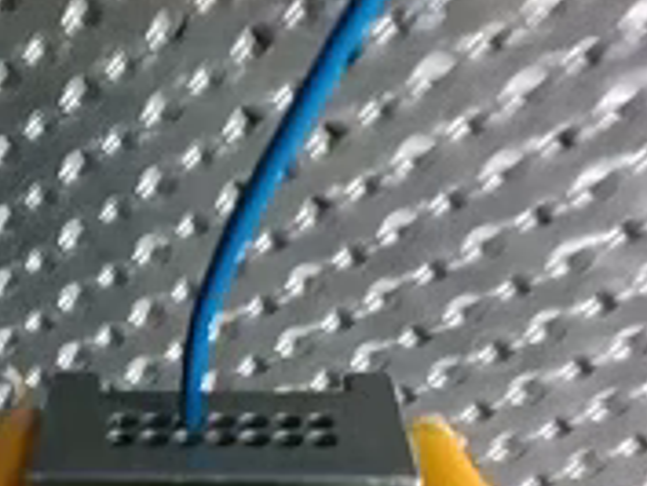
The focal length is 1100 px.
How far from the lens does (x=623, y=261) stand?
26.7 centimetres

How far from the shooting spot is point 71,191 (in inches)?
10.80

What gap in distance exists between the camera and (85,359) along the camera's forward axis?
301 mm

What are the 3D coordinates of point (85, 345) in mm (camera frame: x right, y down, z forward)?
(-65, 28, 298)

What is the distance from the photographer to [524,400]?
29.2cm

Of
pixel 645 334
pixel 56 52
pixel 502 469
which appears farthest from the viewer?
pixel 502 469

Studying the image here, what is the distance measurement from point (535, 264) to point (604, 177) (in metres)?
0.03

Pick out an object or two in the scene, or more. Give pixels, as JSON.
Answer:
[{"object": "connector", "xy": [224, 443]}, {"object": "blue cable", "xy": [341, 60]}]

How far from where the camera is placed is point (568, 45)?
0.797 feet

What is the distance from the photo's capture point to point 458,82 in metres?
0.25

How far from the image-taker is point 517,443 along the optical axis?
0.30 meters

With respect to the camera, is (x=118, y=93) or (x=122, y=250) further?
(x=122, y=250)

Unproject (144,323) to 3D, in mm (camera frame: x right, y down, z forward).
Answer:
(-48, 22, 292)

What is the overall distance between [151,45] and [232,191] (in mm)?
40

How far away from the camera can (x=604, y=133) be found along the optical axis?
25.2 cm

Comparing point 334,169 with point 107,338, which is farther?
point 107,338

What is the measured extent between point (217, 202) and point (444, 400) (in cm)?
8.1

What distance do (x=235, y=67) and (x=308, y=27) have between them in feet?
0.06
